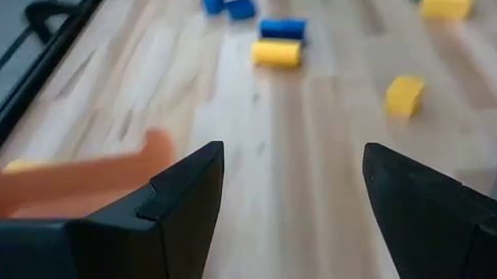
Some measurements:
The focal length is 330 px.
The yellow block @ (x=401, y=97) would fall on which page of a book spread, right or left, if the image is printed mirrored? Left.
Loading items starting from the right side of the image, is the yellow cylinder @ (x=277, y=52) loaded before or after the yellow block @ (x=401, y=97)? After.
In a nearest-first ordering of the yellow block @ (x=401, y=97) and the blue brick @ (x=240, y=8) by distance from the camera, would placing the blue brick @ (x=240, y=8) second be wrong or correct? Correct.
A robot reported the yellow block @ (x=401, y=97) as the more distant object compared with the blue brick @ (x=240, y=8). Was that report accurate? No.
